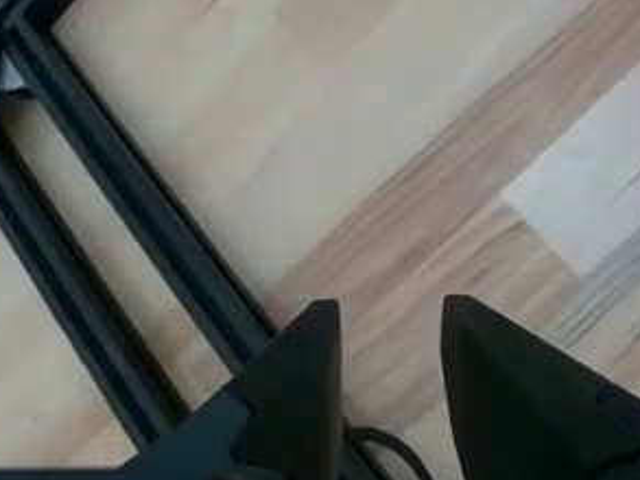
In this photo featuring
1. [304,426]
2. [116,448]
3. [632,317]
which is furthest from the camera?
[116,448]

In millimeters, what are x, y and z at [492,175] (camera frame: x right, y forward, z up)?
(67, 275, 25)

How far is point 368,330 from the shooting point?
0.289m

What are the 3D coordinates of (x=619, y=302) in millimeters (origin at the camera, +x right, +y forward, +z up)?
(107, 254, -22)

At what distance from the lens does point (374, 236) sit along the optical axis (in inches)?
11.47

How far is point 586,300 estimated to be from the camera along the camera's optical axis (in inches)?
10.18

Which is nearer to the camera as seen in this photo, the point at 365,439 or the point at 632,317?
the point at 632,317

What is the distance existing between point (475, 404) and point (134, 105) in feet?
0.954

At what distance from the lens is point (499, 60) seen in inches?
10.94

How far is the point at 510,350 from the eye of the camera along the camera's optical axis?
8.5 cm

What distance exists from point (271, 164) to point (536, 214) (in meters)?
0.115

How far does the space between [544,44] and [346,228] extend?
10.8 cm

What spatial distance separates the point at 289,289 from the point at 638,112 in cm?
15.4

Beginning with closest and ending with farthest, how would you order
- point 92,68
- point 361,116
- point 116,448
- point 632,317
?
1. point 632,317
2. point 361,116
3. point 116,448
4. point 92,68

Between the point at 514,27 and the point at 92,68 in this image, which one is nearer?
the point at 514,27

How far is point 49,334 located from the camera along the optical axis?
0.349m

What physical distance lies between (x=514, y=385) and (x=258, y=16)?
0.278 metres

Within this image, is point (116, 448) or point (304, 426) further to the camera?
point (116, 448)

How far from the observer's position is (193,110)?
0.331 m

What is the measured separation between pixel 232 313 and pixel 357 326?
5.1 cm

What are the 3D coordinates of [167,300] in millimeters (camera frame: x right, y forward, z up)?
(-70, 324, -27)

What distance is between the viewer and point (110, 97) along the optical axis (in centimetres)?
34.9

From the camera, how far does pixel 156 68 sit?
0.340m
